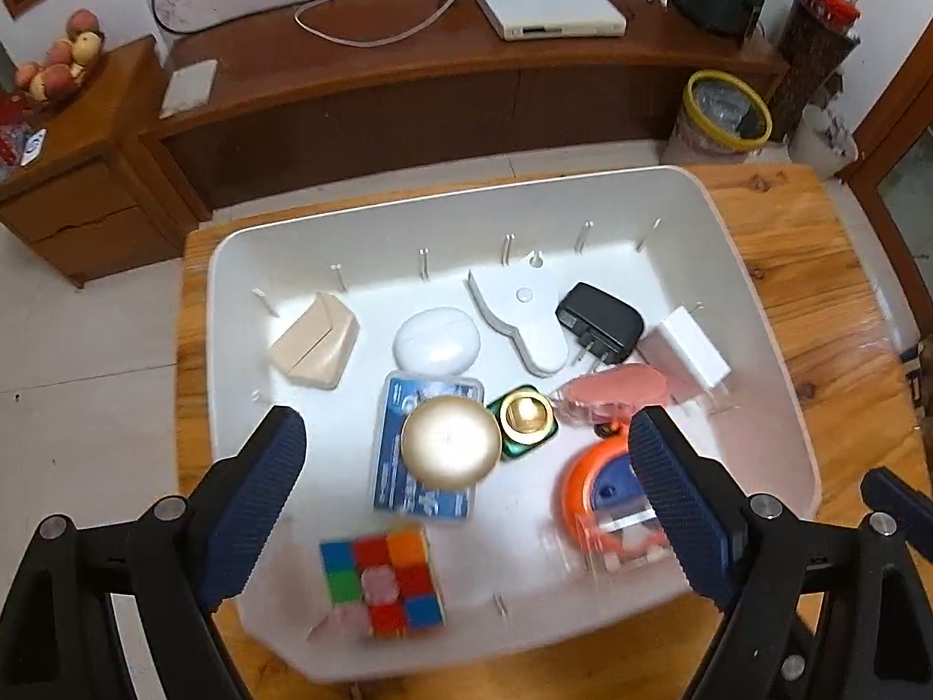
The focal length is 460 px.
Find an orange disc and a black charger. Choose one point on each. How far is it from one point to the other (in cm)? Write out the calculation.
Orange disc: at (587, 478), depth ≈ 24.0 cm
Black charger: at (601, 322), depth ≈ 29.4 cm
Offset across the image ≈ 8.7 cm
Depth offset = 29.4 - 24.0 = 5.4 cm
Distance = sqrt(offset across the image^2 + depth offset^2) = sqrt(8.7^2 + 5.4^2) = 10.2 cm
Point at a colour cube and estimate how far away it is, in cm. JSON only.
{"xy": [387, 575], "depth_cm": 19.5}
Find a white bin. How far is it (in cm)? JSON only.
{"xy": [747, 281], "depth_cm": 24.2}
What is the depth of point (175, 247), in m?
1.019
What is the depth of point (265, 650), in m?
0.208
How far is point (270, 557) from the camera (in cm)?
20.4
